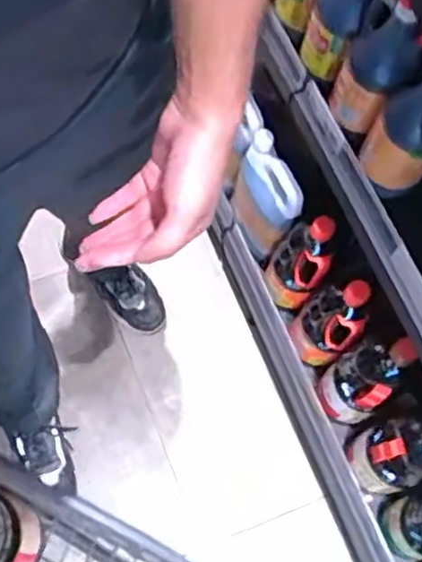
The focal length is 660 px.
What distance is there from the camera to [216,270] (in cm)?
137.5

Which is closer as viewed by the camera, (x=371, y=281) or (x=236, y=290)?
(x=371, y=281)

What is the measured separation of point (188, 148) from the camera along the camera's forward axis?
17.51 inches

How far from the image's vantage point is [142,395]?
1.254 meters

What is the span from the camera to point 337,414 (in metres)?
1.093

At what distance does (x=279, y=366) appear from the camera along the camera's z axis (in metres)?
1.215

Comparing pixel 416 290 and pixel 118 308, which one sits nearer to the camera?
pixel 416 290

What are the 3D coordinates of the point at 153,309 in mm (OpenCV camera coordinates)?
(-112, 56, 1270)

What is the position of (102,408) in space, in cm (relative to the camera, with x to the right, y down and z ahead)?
(-21.0, 24.7, 125.1)

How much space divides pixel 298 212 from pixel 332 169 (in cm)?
17.5

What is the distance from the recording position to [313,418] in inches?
44.67

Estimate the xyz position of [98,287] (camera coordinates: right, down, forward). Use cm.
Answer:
(-22.0, 1.2, 126.1)

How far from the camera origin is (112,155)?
2.149ft

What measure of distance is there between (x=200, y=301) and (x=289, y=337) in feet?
0.973

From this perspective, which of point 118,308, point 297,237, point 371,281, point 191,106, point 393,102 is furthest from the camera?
point 118,308

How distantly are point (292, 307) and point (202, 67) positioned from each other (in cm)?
75.7

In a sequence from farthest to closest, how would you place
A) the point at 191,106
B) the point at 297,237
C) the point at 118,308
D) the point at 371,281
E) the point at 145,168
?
the point at 118,308, the point at 297,237, the point at 371,281, the point at 145,168, the point at 191,106

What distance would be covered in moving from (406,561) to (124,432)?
21.00 inches

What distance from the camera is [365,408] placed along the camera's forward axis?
39.31 inches

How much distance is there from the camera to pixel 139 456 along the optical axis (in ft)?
4.018

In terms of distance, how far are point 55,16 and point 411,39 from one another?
19.71 inches

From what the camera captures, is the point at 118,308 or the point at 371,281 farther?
the point at 118,308

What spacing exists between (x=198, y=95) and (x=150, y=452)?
2.998 feet
